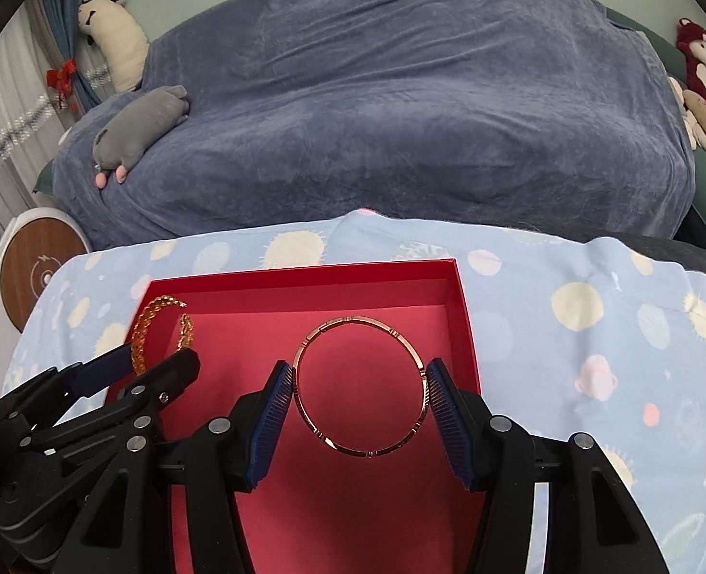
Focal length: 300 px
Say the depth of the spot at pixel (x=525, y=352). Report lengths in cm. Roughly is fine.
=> 18cm.
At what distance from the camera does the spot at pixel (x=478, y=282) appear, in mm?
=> 222mm.
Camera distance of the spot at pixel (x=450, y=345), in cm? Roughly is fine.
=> 19cm.
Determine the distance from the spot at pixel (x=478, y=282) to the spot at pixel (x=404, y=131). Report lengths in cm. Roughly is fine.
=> 48cm.
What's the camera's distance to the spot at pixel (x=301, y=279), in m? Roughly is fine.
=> 0.20m.
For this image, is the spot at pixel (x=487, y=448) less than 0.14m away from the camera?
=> Yes.
